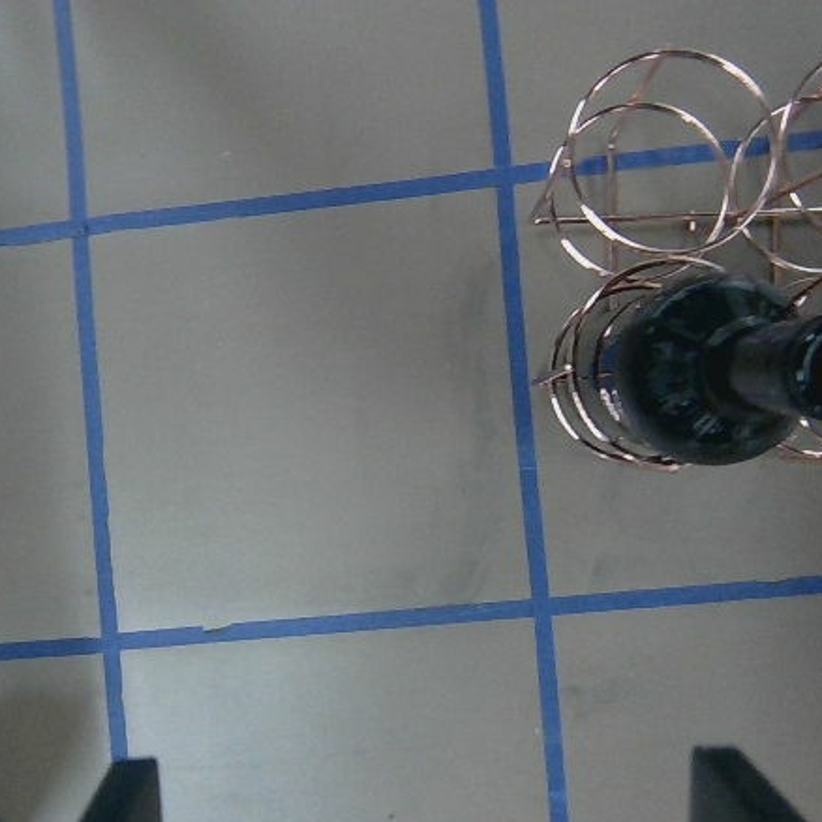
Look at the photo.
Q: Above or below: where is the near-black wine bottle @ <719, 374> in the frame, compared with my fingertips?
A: Above
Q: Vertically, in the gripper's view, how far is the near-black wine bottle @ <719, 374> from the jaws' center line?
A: Up 72 millimeters
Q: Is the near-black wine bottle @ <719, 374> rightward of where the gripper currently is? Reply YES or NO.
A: YES
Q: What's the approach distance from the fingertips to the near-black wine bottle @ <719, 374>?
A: About 124 millimeters
